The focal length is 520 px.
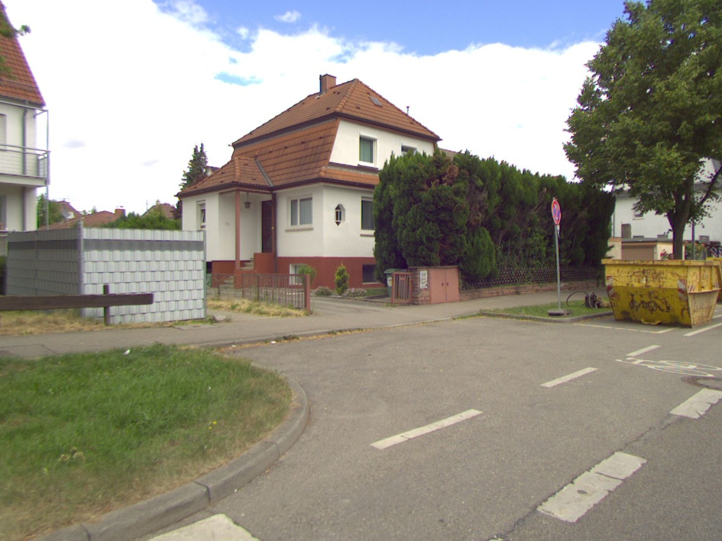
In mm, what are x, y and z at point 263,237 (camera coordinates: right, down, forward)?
(-4468, -1460, 23560)

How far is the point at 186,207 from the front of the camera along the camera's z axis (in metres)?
24.2

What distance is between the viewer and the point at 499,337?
385 inches

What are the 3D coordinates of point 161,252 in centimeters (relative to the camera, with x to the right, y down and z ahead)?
(-404, -36, 1042)

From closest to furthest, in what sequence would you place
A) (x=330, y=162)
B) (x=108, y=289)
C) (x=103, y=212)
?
(x=108, y=289)
(x=330, y=162)
(x=103, y=212)

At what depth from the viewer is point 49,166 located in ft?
58.1

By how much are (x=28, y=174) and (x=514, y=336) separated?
16.4 meters

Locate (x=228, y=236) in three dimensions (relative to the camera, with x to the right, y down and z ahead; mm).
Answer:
(-5795, -1433, 22489)

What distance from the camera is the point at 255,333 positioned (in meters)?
8.99

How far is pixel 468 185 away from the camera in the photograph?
16229 millimetres

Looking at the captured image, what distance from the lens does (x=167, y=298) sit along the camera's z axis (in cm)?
1054

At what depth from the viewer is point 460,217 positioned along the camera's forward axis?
15634 millimetres

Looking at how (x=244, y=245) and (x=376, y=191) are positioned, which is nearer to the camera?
(x=376, y=191)

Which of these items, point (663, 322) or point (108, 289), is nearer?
point (108, 289)

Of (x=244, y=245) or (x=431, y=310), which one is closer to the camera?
(x=431, y=310)

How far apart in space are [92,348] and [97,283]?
3.05 meters

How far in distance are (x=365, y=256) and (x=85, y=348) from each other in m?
15.5

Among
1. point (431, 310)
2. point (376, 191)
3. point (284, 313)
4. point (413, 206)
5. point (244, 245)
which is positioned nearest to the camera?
point (284, 313)

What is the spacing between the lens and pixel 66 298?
345 inches

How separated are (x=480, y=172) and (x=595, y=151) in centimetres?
853

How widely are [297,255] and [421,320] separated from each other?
34.4ft

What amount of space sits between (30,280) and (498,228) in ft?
45.4

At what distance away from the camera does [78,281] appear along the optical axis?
31.1ft
